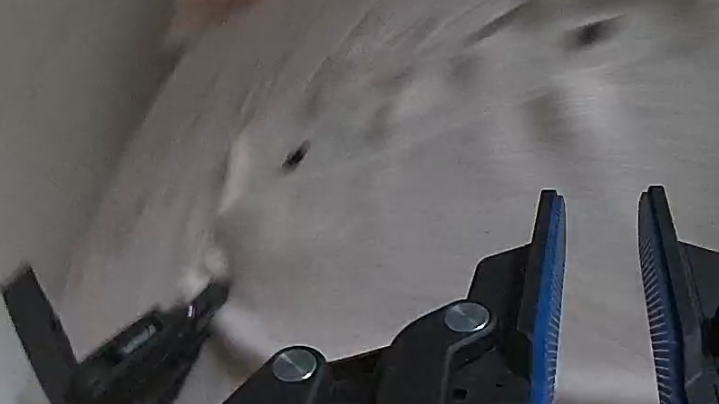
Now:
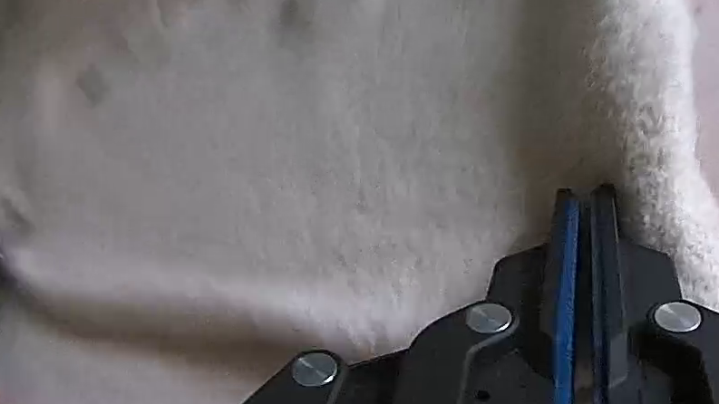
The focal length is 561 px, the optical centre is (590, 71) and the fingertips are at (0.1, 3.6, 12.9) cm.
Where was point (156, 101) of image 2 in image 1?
[373, 174]
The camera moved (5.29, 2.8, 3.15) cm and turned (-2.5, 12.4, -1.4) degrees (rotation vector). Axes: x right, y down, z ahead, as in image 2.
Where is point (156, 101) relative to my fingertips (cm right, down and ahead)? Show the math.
Match in image 1: (373, 174)
Lens distortion: too large to triangulate
Depth by eye ≈ 20.5 cm
Right of the camera ≈ -20.4 cm
Down from the camera ≈ 1.4 cm
Offset = (right, down, depth) - fingertips = (-20.4, 1.4, 20.5) - (0.1, 3.6, 12.9) = (-20.5, -2.2, 7.6) cm
Would the fingertips close on that exact spot? no
